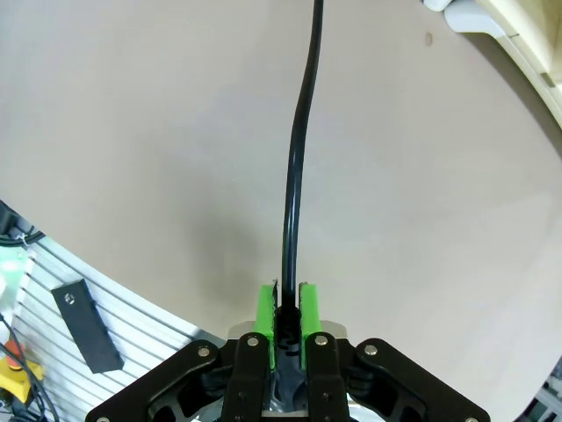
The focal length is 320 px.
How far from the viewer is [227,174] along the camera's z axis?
0.257 metres

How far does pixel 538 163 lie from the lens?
0.309m

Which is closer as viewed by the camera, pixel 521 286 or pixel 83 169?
pixel 83 169

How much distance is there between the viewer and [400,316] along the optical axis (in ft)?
1.009

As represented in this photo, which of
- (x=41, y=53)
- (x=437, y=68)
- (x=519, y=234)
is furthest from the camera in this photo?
(x=519, y=234)

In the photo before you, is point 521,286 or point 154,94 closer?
point 154,94

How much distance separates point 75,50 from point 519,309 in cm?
60.2

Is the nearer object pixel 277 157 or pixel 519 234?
pixel 277 157

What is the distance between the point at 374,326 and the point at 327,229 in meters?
0.118

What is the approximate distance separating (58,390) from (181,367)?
0.545m

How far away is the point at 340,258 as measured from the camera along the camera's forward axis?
28.5 centimetres

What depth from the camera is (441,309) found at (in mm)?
316

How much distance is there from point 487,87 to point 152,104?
34.2 cm

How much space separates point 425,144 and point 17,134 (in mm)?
392

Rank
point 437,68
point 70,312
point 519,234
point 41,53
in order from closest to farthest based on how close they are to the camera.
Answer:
point 41,53 < point 437,68 < point 519,234 < point 70,312

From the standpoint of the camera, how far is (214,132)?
249 mm

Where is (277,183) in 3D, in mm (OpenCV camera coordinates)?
(-4, -29, 264)

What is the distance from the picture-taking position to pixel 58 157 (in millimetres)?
229

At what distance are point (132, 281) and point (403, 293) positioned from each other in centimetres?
26.2

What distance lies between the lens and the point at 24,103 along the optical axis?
213 mm

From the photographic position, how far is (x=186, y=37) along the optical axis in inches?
9.08

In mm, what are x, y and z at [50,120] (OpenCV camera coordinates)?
(-206, -87, 222)

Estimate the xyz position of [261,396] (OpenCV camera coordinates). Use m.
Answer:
(-0.006, 0.050, 0.079)
